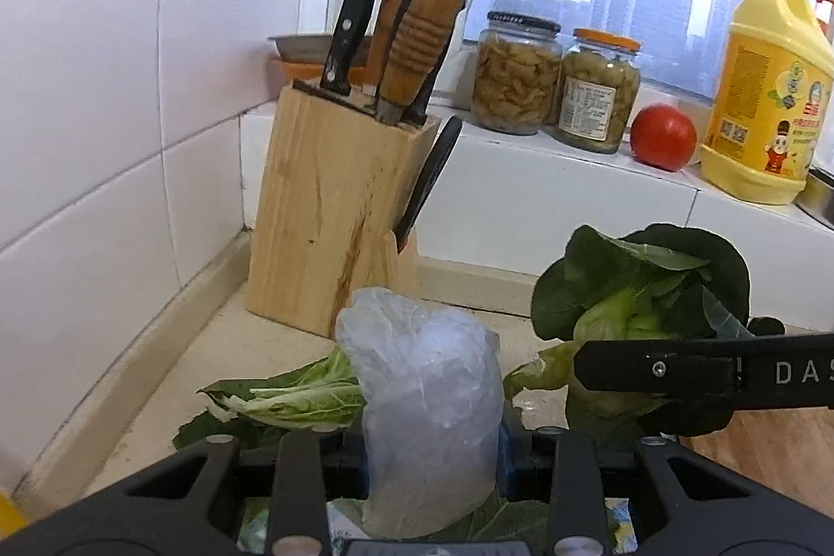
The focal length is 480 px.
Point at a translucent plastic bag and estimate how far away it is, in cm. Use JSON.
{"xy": [427, 372], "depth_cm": 11.4}
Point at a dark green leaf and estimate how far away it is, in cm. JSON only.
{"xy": [555, 311], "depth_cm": 21.1}
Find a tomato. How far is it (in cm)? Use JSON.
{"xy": [663, 137], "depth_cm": 40.6}
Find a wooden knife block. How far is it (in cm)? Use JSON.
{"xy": [341, 174], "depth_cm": 33.4}
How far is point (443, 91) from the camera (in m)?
0.492
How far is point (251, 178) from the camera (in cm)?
46.1
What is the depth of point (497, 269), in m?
0.478
